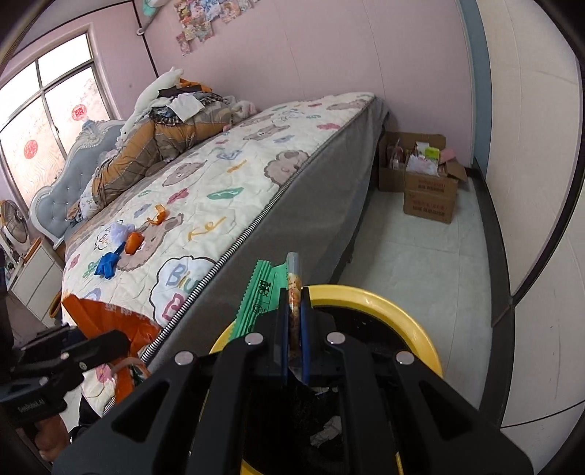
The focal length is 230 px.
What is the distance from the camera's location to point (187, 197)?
582 millimetres

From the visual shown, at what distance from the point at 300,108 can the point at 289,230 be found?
1064mm

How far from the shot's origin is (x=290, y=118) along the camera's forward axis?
104.8 cm

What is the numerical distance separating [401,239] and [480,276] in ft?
1.447

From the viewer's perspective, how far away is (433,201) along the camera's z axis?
972mm

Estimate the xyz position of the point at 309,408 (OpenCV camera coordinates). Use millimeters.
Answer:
(30, 327, 337)

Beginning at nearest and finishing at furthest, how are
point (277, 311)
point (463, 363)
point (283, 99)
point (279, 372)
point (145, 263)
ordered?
point (279, 372), point (277, 311), point (145, 263), point (463, 363), point (283, 99)

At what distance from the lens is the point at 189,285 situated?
324mm

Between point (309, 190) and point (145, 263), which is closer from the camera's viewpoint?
point (145, 263)

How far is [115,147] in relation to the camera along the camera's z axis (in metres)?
1.543

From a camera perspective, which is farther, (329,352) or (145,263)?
(145,263)

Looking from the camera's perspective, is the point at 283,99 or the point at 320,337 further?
the point at 283,99

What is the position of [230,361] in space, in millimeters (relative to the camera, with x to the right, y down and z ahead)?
(-22, 42, 67)

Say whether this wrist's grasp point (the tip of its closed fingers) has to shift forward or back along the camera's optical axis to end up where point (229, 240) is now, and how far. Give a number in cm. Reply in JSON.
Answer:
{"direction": "forward", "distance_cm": 25.5}

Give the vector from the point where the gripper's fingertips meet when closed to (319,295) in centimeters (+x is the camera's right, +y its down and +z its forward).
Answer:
(3.1, 3.7, 15.2)

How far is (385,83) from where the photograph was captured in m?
1.114

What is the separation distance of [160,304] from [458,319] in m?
0.916

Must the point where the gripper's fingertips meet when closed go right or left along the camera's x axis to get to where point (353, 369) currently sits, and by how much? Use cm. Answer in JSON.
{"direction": "right", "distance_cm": 1.9}

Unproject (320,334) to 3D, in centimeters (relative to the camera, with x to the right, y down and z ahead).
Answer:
(1.1, 4.0, 8.6)

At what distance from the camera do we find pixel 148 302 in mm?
311

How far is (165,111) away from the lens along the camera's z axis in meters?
1.241

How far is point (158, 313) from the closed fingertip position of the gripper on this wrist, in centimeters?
28.3

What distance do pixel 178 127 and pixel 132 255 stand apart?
122.8 cm

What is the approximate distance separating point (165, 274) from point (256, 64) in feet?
5.906

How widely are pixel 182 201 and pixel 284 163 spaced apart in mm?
304

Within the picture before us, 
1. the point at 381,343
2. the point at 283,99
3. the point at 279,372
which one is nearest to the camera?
the point at 279,372

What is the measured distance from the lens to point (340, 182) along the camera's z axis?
2.252 ft
